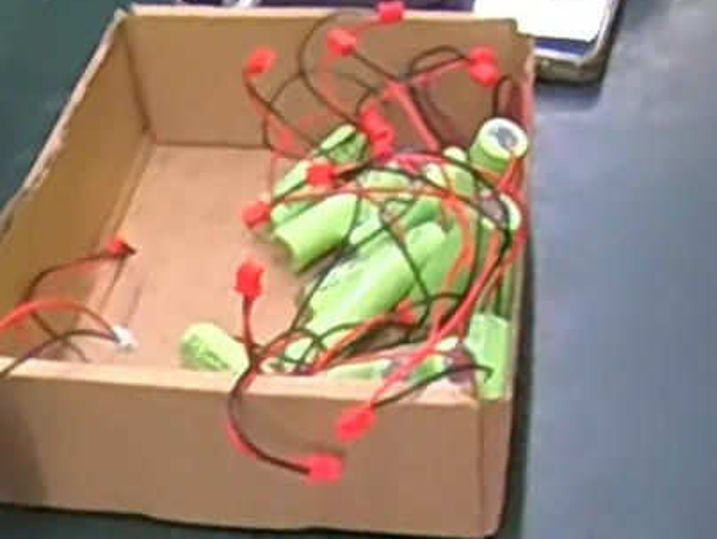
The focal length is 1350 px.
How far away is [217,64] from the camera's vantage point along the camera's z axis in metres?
0.446

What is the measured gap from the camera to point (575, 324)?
15.62 inches

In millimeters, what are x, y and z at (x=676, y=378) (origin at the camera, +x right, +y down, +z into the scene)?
(90, 30, 382)

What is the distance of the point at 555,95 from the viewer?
0.488 m

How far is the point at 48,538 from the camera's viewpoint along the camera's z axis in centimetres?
35.1

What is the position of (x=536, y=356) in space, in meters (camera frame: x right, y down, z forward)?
(0.051, 0.025, 0.389)

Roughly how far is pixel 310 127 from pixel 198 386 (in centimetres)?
12.8

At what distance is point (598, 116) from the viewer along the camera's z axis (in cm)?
47.6

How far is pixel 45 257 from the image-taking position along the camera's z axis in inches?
14.55

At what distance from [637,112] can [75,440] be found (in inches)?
9.41

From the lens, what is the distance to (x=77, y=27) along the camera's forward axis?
509 millimetres

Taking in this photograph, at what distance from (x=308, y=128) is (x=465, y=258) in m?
0.103

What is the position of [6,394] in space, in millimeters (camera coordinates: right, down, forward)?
(-84, 30, 326)

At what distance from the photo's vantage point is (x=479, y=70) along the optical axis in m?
0.406

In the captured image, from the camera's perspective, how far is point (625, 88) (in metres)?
0.485

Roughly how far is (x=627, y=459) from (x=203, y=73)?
19.0 centimetres
